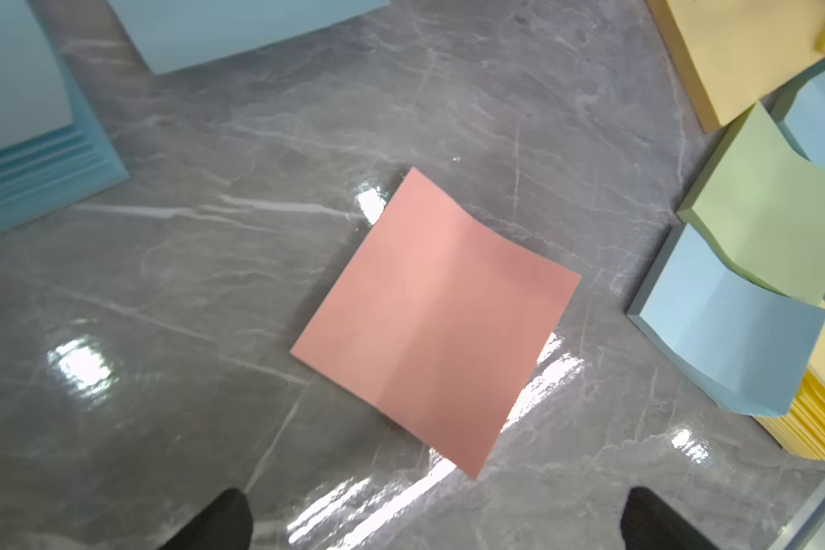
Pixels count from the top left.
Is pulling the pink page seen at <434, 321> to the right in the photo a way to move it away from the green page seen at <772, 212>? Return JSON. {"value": "no"}
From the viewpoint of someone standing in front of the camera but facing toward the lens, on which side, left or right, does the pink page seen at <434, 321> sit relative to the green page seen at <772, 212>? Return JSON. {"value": "right"}
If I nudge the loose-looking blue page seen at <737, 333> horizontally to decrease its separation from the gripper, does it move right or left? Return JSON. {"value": "left"}
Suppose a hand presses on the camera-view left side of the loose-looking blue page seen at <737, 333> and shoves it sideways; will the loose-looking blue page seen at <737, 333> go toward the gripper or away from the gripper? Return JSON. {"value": "away from the gripper"}
